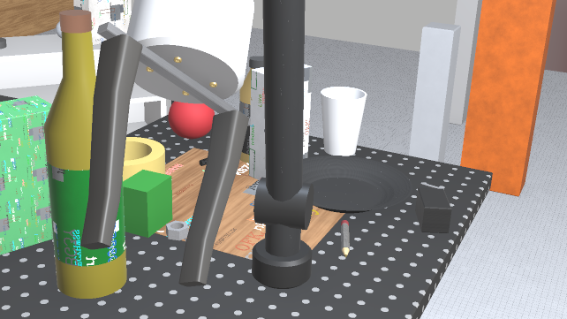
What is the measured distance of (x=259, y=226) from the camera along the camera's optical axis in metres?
0.963

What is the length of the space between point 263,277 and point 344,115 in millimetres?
416

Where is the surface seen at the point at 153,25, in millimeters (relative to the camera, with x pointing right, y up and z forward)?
(-80, 82, 450)

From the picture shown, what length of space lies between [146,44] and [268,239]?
1.355 ft

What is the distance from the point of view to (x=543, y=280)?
248.0cm

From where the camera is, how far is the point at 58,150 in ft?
2.405

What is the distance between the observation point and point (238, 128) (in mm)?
499

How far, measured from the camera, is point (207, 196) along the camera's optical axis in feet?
1.564

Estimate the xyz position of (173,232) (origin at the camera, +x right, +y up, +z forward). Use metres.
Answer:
(-0.137, -0.091, 0.917)

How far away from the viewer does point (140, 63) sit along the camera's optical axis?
0.468m

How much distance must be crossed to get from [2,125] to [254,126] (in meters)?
0.373

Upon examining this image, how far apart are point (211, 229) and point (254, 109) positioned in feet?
2.017

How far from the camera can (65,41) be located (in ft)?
2.341

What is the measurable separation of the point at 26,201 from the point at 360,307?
0.409m

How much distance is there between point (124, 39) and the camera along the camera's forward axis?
0.427 metres

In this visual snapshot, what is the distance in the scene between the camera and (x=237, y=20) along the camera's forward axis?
469 mm

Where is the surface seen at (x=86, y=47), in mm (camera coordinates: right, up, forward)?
(-193, 110, 719)
